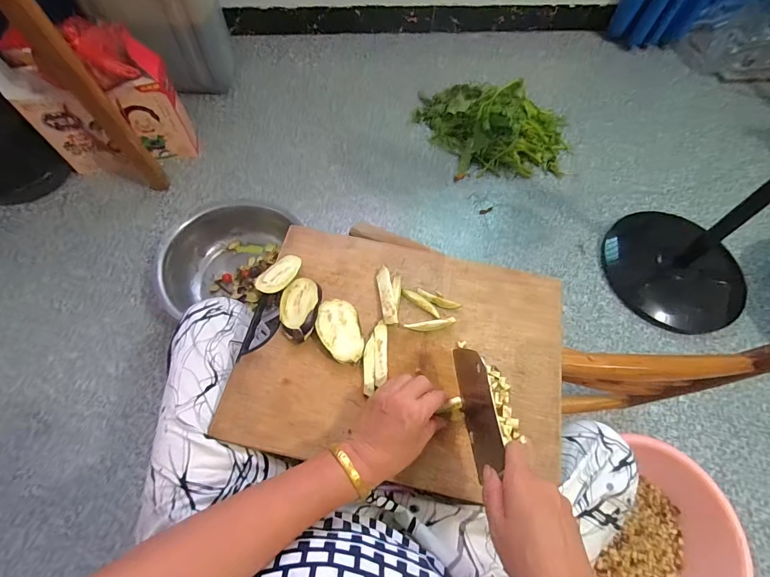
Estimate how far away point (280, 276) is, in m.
0.494
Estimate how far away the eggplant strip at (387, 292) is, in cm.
49.1
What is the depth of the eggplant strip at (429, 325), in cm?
47.8
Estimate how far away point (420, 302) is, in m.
0.489
